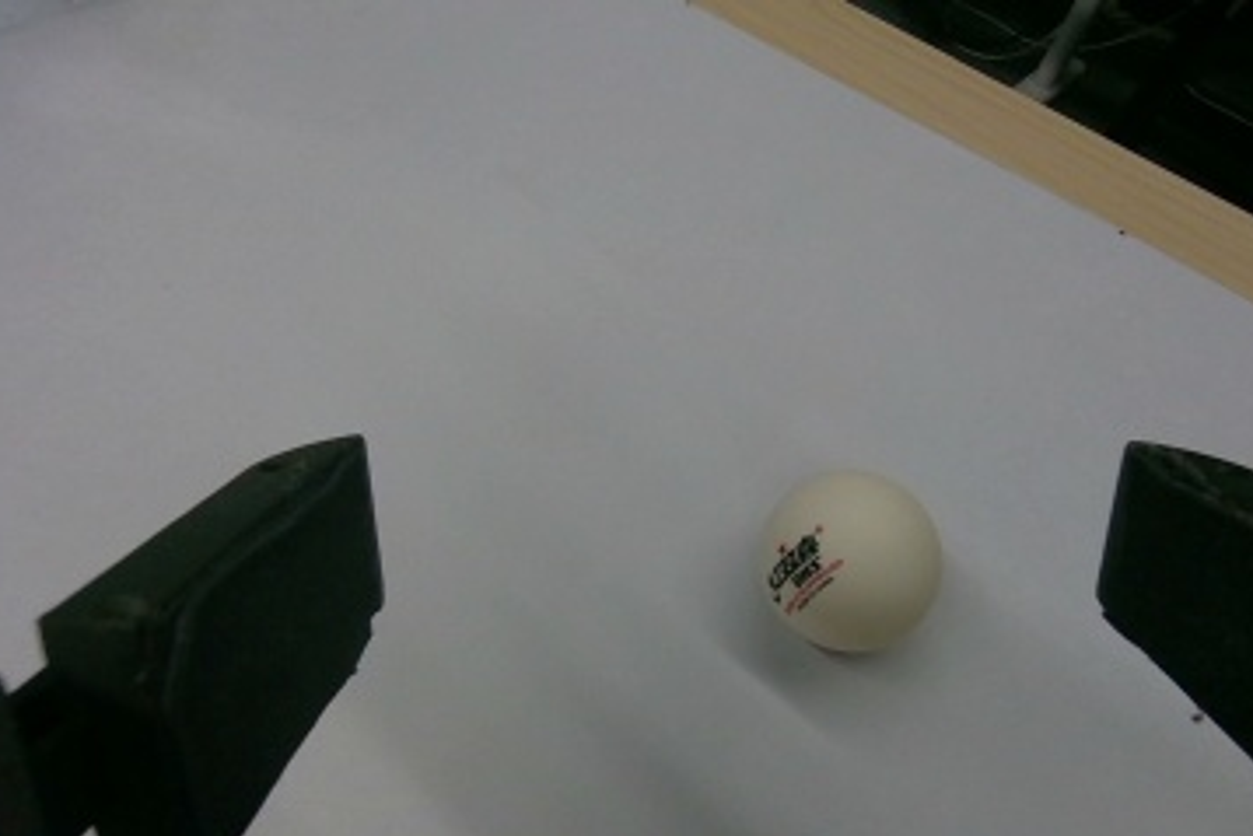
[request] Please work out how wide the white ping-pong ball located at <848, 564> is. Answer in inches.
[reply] About 1.5 inches across.
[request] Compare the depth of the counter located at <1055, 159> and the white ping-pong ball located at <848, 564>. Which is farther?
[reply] The more distant is the counter.
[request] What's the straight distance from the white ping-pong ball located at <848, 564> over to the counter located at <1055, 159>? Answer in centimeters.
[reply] Approximately 26.5 centimeters.
